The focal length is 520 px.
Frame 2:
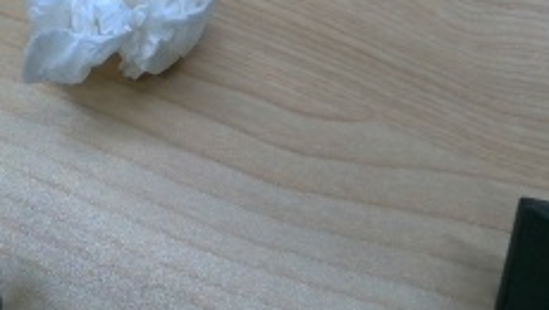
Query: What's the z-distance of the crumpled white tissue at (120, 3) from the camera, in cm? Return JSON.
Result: {"value_cm": 9.8}
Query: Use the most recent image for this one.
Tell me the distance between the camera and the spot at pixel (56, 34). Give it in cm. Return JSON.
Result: {"value_cm": 9.6}
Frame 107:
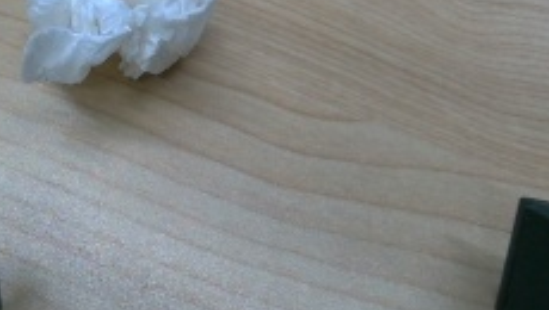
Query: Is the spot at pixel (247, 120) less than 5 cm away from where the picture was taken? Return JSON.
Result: {"value": false}
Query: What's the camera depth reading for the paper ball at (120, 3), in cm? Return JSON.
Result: {"value_cm": 9.8}
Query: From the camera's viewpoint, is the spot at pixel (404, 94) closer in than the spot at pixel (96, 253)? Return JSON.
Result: {"value": false}
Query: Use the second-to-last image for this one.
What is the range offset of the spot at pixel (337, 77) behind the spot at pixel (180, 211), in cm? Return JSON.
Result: {"value_cm": 2.0}
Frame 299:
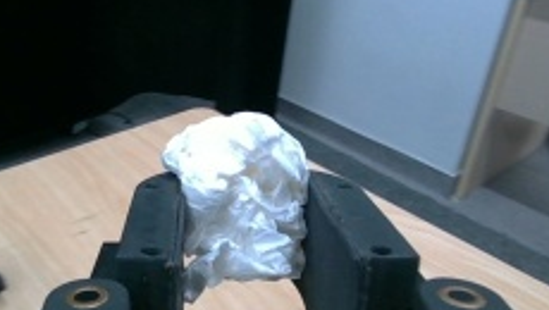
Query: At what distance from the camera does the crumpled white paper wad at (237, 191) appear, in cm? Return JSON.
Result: {"value_cm": 9.7}
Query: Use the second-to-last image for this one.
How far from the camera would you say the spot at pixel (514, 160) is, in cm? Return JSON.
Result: {"value_cm": 11.9}
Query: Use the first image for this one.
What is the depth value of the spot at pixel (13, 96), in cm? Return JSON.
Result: {"value_cm": 11.2}
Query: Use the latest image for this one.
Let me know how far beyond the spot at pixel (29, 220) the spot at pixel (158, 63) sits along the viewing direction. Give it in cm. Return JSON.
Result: {"value_cm": 129.8}
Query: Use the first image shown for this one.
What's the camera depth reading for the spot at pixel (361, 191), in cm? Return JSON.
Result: {"value_cm": 11.1}
